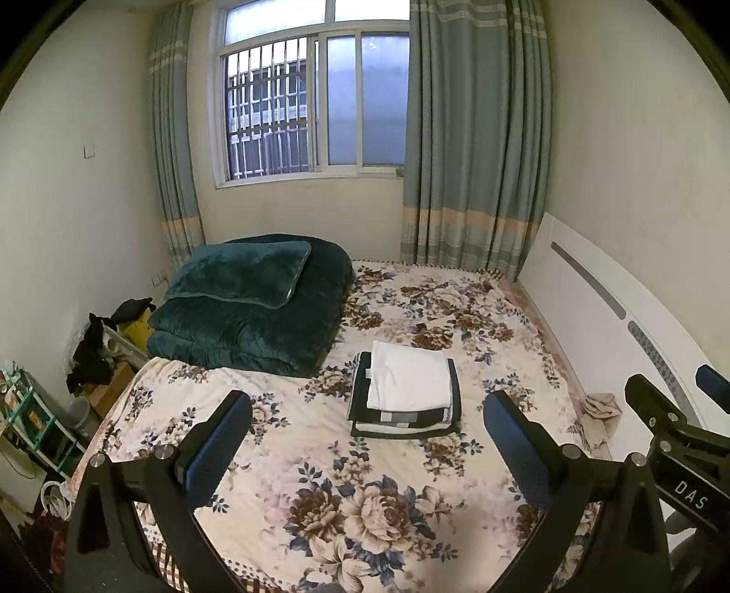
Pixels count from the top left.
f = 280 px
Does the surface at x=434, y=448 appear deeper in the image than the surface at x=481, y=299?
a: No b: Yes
a: No
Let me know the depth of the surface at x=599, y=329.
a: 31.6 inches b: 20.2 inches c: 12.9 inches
a: 31.6 inches
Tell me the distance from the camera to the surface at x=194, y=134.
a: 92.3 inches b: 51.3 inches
b: 51.3 inches
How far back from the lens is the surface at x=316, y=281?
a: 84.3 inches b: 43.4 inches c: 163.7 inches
b: 43.4 inches
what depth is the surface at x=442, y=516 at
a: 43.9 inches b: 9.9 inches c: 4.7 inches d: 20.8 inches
d: 20.8 inches
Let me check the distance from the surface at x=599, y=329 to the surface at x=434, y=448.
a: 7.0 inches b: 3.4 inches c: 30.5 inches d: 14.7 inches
c: 30.5 inches
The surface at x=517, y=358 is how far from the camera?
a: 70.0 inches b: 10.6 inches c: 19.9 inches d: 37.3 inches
d: 37.3 inches
